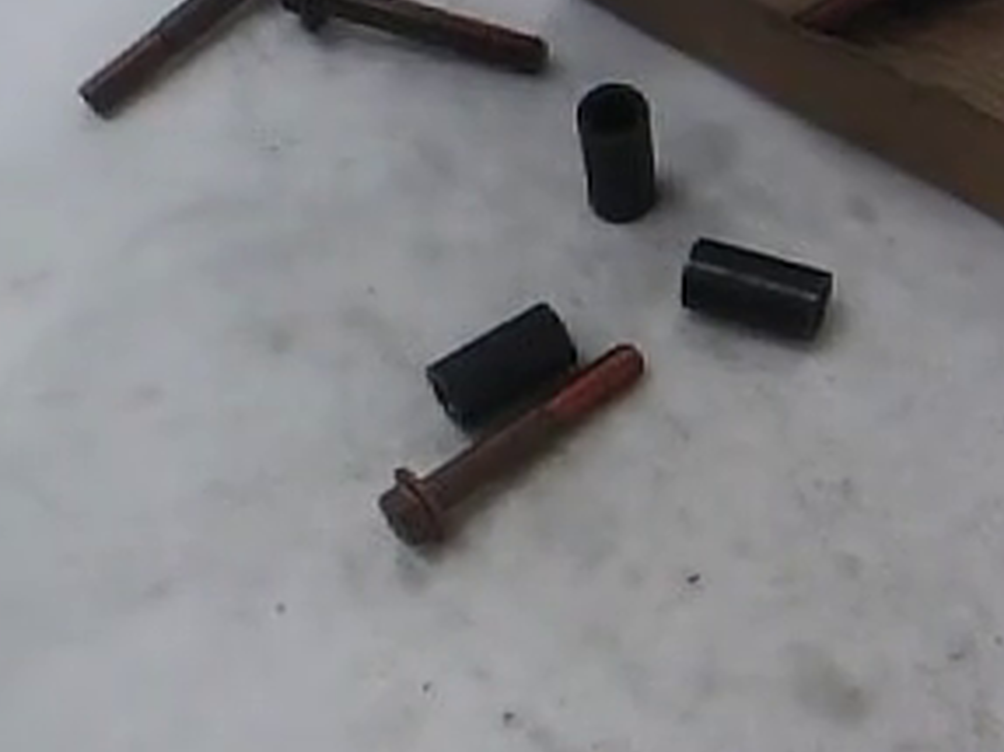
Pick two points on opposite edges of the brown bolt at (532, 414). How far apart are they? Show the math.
Real size ≈ 7.0 cm
Opposite edges: (392, 529), (612, 350)
Size in pixels = sqrt((612 - 392)^2 + (529 - 350)^2) = 284 px
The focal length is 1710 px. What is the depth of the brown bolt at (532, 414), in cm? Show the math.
Depth = focal length * real size / size in pixels = 1710 * 7.0 / 284 = 42.1 cm
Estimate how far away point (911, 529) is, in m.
0.40
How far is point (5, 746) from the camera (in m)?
0.40
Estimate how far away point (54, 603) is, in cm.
41.5
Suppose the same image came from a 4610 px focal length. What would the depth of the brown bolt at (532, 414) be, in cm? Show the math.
Depth = focal length * real size / size in pixels = 4610 * 7.0 / 284 = 113.6 cm
